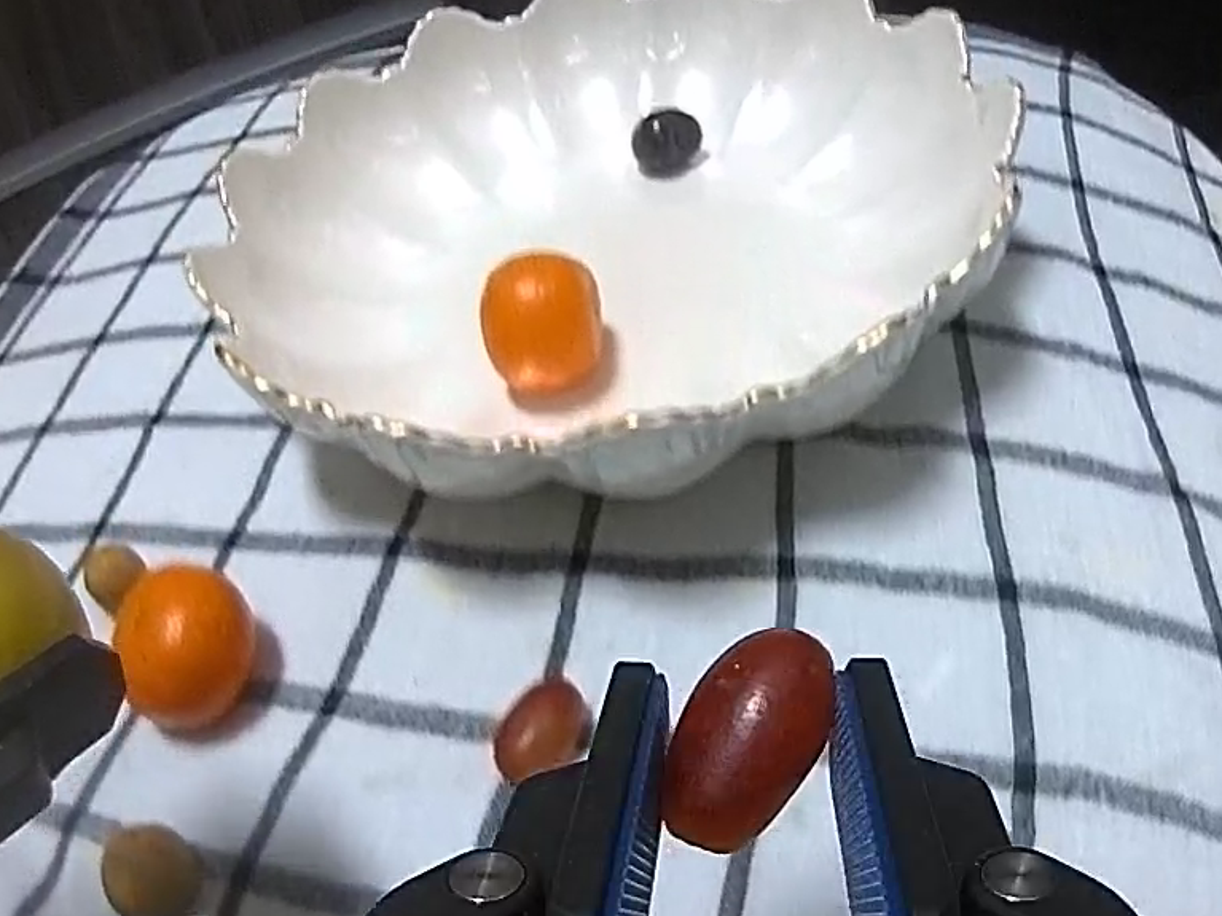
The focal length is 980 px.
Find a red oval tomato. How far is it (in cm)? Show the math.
Position in the image: (746, 760)
Endpoints: (688, 696), (803, 782)
Apparent span = sqrt((803 - 688)^2 + (782 - 696)^2) = 144 px
True span ≈ 1.7 cm
Distance = focal length * true span / apparent span = 980 * 1.7 / 144 = 11.6 cm
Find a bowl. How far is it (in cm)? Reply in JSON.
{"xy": [349, 222], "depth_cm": 36.5}
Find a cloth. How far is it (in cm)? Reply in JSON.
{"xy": [1135, 604], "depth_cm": 24.7}
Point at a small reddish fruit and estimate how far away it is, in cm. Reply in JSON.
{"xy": [544, 727], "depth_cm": 22.5}
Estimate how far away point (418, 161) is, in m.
0.393
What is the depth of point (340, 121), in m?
0.371
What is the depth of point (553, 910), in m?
0.077
